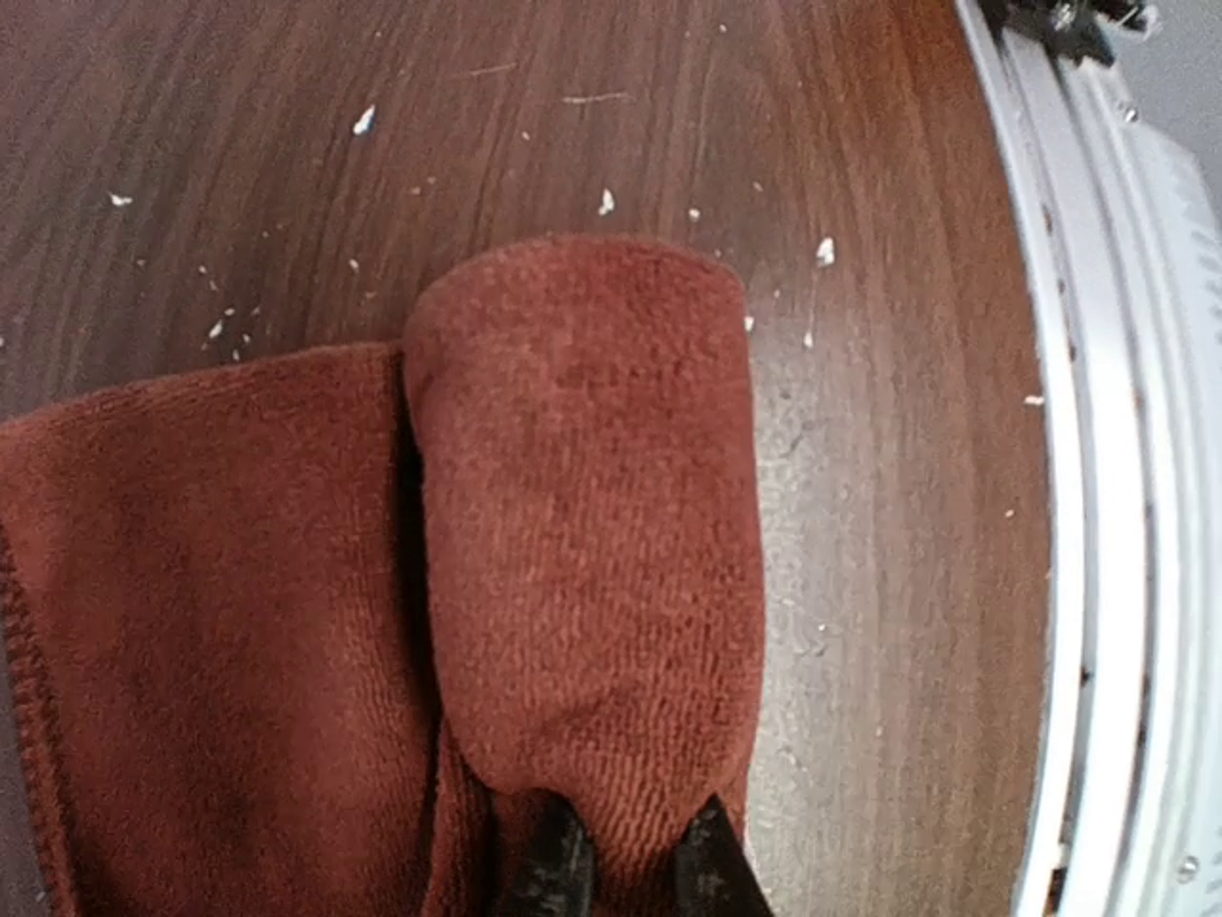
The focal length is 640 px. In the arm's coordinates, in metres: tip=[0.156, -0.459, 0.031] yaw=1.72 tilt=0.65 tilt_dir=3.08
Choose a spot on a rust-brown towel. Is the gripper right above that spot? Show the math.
Rust-brown towel: at (573, 535)
Where the gripper would land: (615, 775)
Error right in the picture ≈ -0.011 m
Error up in the picture ≈ 0.043 m
Picture right, in the arm's axes = (cos(yaw), sin(yaw)) = (cos(1.72), sin(1.72)) = (-0.149, 0.989)
Picture up, in the arm's axes = (-sin(yaw), cos(yaw)) = (-0.989, -0.149)
Move = error right × picture right + error up × picture up = -0.011 × (-0.149, 0.989) + 0.043 × (-0.989, -0.149) = (-0.041, -0.017) m
New position = tip + move = (0.156, -0.459) + (-0.041, -0.017) = (0.115, -0.476) m
Distance to move = √((-0.041)² + (-0.017)²) = 0.044 m
Lined up (within 0.02 m)? 0.044 ≥ 0.02, so no
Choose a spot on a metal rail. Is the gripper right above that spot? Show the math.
Metal rail: at (1098, 478)
Where the gripper would land: (615, 775)
Error right in the picture ≈ 0.134 m
Error up in the picture ≈ 0.063 m
Picture right, in the arm's axes = (cos(yaw), sin(yaw)) = (cos(1.72), sin(1.72)) = (-0.149, 0.989)
Picture up, in the arm's axes = (-sin(yaw), cos(yaw)) = (-0.989, -0.149)
Move = error right × picture right + error up × picture up = 0.134 × (-0.149, 0.989) + 0.063 × (-0.989, -0.149) = (-0.082, 0.123) m
New position = tip + move = (0.156, -0.459) + (-0.082, 0.123) = (0.074, -0.336) m
Distance to move = √((-0.082)² + 0.123²) = 0.148 m
Lined up (within 0.02 m)? 0.148 ≥ 0.02, so no
